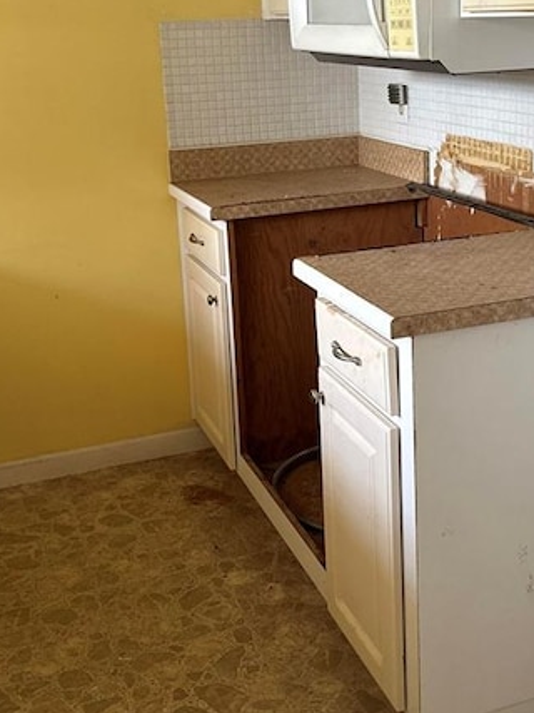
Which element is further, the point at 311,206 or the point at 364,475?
the point at 311,206

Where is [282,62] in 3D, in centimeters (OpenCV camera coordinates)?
(5, -95, 310)

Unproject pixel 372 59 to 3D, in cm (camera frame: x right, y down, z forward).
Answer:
(25, -70, 223)

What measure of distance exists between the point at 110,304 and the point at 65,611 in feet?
3.33

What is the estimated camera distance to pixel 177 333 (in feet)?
10.8

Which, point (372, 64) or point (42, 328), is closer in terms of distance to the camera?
point (372, 64)

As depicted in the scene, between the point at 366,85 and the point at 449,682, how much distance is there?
1945 millimetres

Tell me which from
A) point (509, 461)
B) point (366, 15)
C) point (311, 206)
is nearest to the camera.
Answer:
point (509, 461)

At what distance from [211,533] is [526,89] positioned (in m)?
1.49

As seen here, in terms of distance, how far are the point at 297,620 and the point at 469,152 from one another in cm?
126

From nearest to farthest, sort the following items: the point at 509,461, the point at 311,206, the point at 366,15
the point at 509,461 → the point at 366,15 → the point at 311,206

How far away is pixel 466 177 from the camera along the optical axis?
2.57 meters

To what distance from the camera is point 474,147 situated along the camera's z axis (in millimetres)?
2508

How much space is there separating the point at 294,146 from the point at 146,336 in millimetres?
792

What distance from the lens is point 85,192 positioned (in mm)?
3053

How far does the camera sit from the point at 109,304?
3178mm

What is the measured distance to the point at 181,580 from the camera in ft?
8.65

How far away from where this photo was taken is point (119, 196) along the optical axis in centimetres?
309

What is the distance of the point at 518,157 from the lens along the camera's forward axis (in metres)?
2.31

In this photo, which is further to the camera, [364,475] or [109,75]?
[109,75]

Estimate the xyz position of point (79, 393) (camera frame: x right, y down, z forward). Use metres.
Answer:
(-0.60, 0.11, 3.23)

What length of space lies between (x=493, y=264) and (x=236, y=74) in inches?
58.9

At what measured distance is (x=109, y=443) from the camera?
331 centimetres
